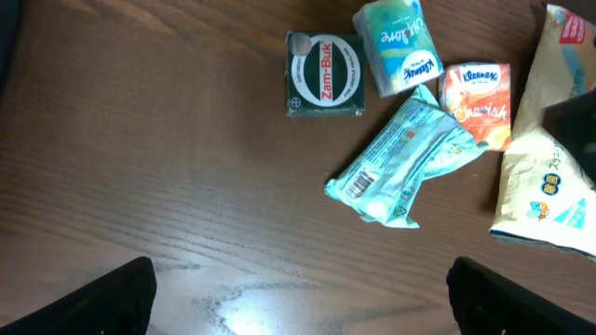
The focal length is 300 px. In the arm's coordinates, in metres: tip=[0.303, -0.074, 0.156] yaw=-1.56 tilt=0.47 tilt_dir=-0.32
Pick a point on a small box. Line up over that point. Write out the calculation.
Small box: at (326, 55)
Spot straight below the gripper: (267, 205)
Gap right in the image ≈ 0.042 m
Gap up in the image ≈ 0.122 m
Image right, in the arm's axes = (cos(yaw), sin(yaw)) = (cos(-1.56), sin(-1.56)) = (0.011, -1.000)
Image up, in the arm's axes = (-sin(yaw), cos(yaw)) = (1.000, 0.011)
Move = gap right * image right + gap up * image up = 0.042 * (0.011, -1.000) + 0.122 * (1.000, 0.011) = (0.122, -0.041) m
Goal = tip + move = (0.303, -0.074) + (0.122, -0.041) = (0.425, -0.115) m
Distance to move = sqrt(0.122^2 + (-0.041)^2) = 0.129 m
Lined up before moving (within 0.02 m)? 0.129 >= 0.02, so no
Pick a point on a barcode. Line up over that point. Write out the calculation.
Barcode: at (365, 180)
Spot straight below the gripper: (267, 205)
Gap right in the image ≈ 0.076 m
Gap up in the image ≈ 0.022 m
Image right, in the arm's axes = (cos(yaw), sin(yaw)) = (cos(-1.56), sin(-1.56)) = (0.011, -1.000)
Image up, in the arm's axes = (-sin(yaw), cos(yaw)) = (1.000, 0.011)
Move = gap right * image right + gap up * image up = 0.076 * (0.011, -1.000) + 0.022 * (1.000, 0.011) = (0.023, -0.076) m
Goal = tip + move = (0.303, -0.074) + (0.023, -0.076) = (0.326, -0.150) m
Distance to move = sqrt(0.023^2 + (-0.076)^2) = 0.079 m
Lined up before moving (within 0.02 m)? 0.079 >= 0.02, so no
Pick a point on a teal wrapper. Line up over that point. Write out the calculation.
Teal wrapper: at (423, 147)
Spot straight below the gripper: (267, 205)
Gap right in the image ≈ 0.121 m
Gap up in the image ≈ 0.050 m
Image right, in the arm's axes = (cos(yaw), sin(yaw)) = (cos(-1.56), sin(-1.56)) = (0.011, -1.000)
Image up, in the arm's axes = (-sin(yaw), cos(yaw)) = (1.000, 0.011)
Move = gap right * image right + gap up * image up = 0.121 * (0.011, -1.000) + 0.050 * (1.000, 0.011) = (0.051, -0.120) m
Goal = tip + move = (0.303, -0.074) + (0.051, -0.120) = (0.354, -0.194) m
Distance to move = sqrt(0.051^2 + (-0.120)^2) = 0.130 m
Lined up before moving (within 0.02 m)? 0.130 >= 0.02, so no
